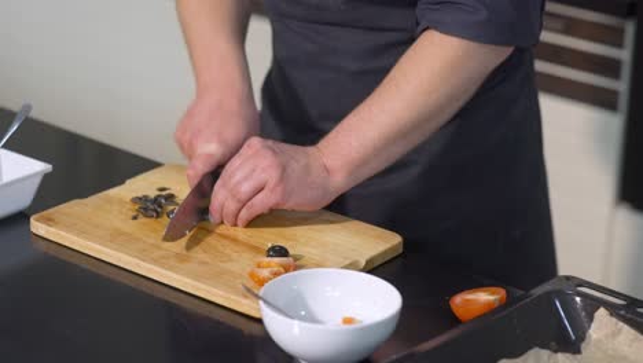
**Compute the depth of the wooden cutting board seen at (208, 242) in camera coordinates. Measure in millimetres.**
2297 mm

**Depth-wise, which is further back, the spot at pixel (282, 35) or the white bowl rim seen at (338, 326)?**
the spot at pixel (282, 35)

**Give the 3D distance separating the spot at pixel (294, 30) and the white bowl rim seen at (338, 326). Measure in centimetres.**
75.9 cm

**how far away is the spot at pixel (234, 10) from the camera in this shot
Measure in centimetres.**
268.4 cm

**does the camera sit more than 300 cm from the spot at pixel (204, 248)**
no

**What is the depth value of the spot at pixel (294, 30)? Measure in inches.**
102.7 in

